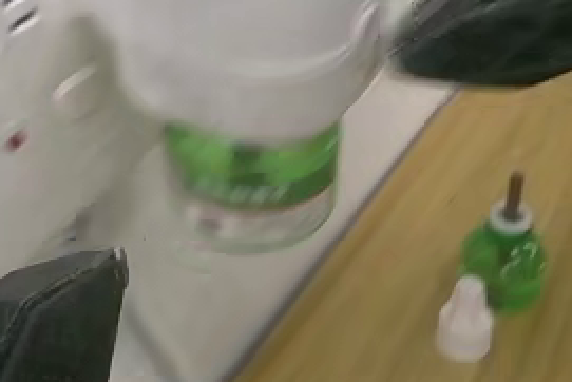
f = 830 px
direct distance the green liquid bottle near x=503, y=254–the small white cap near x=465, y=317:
0.04 metres
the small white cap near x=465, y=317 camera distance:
0.37 metres
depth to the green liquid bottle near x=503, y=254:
0.39 metres
